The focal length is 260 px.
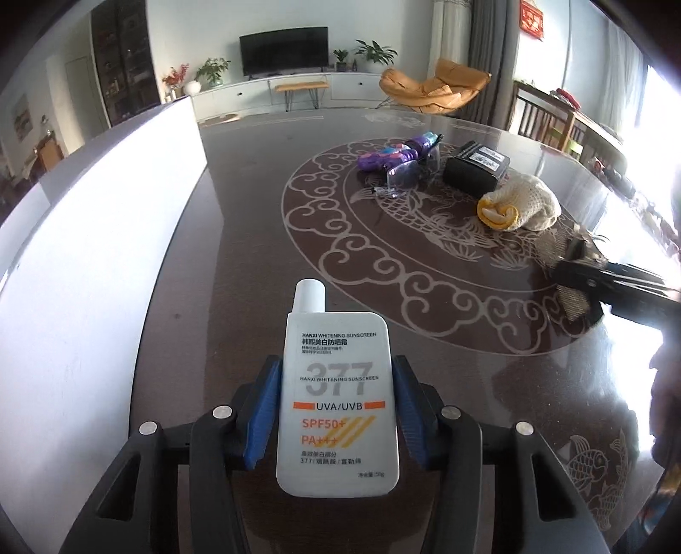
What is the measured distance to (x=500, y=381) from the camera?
12.3 cm

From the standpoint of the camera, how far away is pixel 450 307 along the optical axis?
0.15 m

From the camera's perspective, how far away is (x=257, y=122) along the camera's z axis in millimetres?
398

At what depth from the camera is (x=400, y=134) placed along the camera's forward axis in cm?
34.6

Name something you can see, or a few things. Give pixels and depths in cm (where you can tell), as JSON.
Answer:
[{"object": "white board", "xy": [107, 234]}, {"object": "white sunscreen bottle", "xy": [336, 405], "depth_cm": 9.8}, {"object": "dark table", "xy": [247, 221], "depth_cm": 20.5}]

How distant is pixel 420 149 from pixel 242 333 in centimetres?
25.6

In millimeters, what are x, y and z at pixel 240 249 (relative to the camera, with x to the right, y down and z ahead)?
(-70, -33, 184)

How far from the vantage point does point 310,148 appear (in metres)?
0.30

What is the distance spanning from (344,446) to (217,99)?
3044 mm

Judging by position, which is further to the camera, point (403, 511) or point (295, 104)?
point (295, 104)

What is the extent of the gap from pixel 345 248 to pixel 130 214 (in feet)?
0.50

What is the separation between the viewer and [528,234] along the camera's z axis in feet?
0.67

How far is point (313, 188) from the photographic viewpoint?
0.23 m

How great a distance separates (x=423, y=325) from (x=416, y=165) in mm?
164

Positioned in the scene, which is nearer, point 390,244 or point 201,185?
point 390,244

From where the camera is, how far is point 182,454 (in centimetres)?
6.1

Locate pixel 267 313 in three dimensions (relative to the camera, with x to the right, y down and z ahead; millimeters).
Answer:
(-39, 11, 151)

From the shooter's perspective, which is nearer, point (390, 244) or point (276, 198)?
point (390, 244)
